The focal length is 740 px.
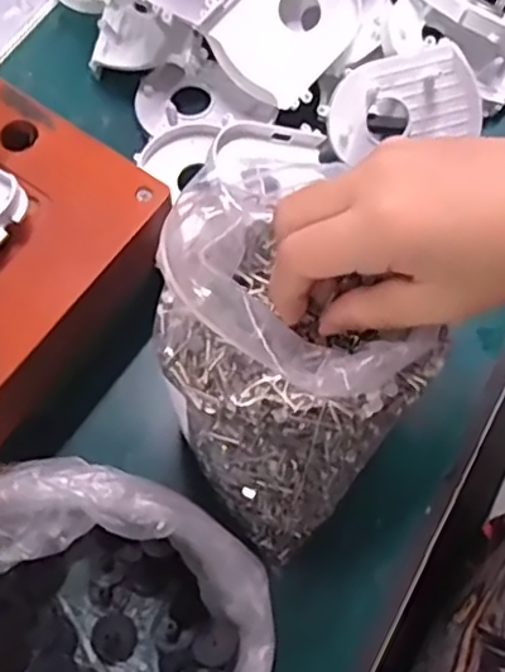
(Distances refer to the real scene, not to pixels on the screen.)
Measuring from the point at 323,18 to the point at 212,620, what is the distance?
316 millimetres

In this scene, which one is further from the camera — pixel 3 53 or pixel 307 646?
pixel 3 53

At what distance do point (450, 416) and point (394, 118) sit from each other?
0.18 m

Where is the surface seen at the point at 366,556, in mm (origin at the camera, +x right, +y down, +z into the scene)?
(53, 101, 340)

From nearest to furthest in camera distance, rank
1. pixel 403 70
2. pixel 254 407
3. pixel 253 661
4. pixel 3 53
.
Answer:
1. pixel 254 407
2. pixel 253 661
3. pixel 403 70
4. pixel 3 53

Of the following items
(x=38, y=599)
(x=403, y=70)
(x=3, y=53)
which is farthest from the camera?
(x=3, y=53)

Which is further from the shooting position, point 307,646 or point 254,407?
point 307,646

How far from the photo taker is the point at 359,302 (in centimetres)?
27.4

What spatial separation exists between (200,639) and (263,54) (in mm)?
297

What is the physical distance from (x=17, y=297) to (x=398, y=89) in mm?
229

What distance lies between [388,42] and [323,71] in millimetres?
39

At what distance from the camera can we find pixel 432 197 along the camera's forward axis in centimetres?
23.3

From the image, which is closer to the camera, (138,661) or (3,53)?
(138,661)

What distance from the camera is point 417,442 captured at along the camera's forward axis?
1.193ft

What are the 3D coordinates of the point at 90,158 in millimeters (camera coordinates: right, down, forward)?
(-74, -82, 339)

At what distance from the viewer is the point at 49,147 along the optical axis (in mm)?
343

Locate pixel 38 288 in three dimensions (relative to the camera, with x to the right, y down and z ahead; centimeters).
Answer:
(-9.3, -2.1, 32.5)

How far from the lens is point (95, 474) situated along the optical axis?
318 millimetres

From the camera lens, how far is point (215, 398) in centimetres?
27.6

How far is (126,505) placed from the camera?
30.7 centimetres

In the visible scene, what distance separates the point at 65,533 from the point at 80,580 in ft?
0.16

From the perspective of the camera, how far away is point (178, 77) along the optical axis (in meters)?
0.43

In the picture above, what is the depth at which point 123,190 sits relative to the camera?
0.34 meters
